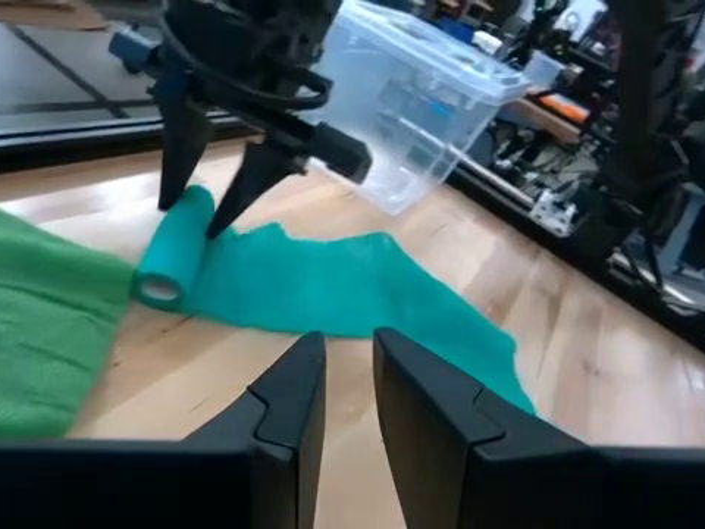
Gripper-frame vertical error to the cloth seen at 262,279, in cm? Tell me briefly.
It's 6.9 centimeters down.
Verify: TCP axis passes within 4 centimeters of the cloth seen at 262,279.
No.
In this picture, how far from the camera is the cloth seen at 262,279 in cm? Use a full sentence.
The camera is separated from the cloth seen at 262,279 by 34.2 centimeters.
